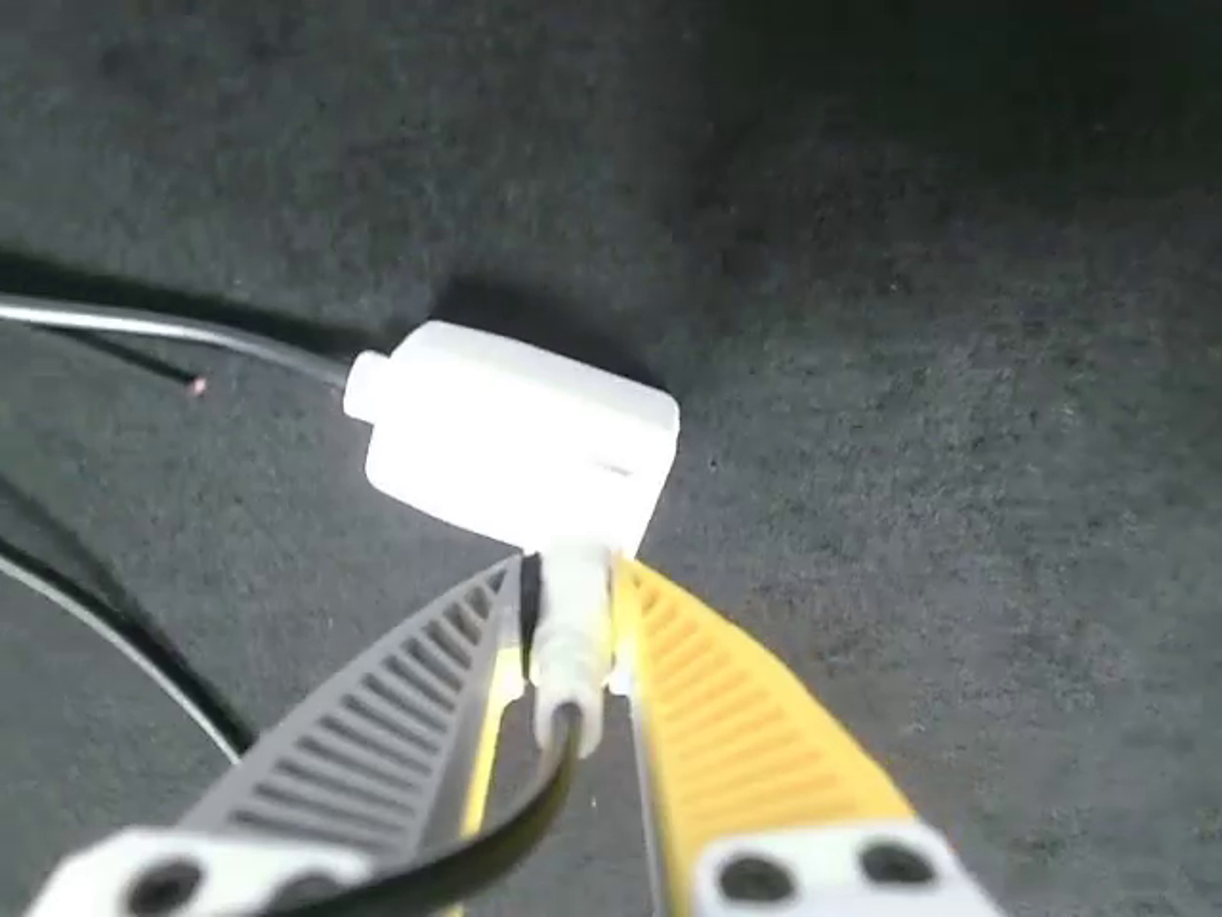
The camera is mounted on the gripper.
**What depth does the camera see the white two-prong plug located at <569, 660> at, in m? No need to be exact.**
0.12 metres.

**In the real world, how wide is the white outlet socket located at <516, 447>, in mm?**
35 millimetres.

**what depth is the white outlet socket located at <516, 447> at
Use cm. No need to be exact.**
15 centimetres.

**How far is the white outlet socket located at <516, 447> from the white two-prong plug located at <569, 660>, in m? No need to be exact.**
0.04 metres.

